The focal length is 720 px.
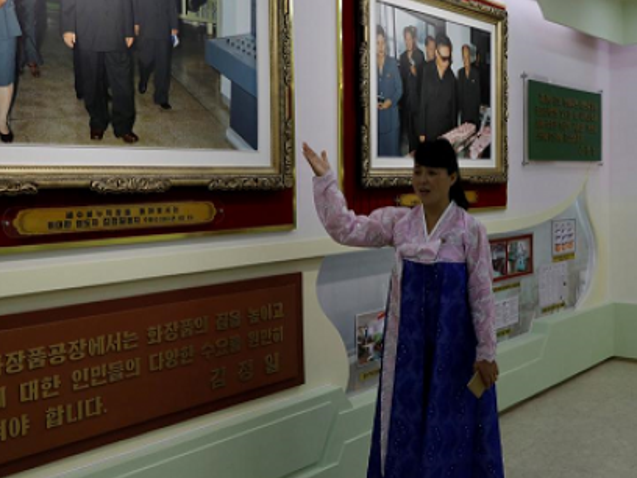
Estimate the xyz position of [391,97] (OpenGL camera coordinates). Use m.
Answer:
(0.41, 0.79, -4.01)

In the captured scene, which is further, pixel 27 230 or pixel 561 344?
pixel 561 344

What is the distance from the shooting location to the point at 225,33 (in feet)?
10.2

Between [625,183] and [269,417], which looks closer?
[269,417]

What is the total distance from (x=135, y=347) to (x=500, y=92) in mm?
3096

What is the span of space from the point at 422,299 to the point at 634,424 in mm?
2630

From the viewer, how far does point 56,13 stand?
260 centimetres

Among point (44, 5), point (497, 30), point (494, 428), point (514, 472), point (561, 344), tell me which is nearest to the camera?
point (44, 5)

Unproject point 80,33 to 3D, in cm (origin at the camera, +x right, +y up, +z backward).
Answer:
(-86, 74, -267)

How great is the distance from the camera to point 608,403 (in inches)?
205

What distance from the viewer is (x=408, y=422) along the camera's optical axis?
303 cm

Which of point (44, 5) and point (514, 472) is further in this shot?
point (514, 472)

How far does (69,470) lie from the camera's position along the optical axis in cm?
276

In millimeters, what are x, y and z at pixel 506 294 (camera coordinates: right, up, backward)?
(1363, -402, -5176)

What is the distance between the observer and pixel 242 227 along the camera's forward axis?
3.27m

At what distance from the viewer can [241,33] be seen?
10.4ft

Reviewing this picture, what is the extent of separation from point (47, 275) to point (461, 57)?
2.94m

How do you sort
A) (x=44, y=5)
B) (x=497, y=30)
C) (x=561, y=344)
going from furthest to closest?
(x=561, y=344) → (x=497, y=30) → (x=44, y=5)

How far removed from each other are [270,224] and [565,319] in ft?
10.8

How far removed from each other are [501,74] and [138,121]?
9.40 feet

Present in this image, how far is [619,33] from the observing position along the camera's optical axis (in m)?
6.15

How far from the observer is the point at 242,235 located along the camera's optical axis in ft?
10.8

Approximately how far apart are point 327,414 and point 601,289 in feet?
12.2
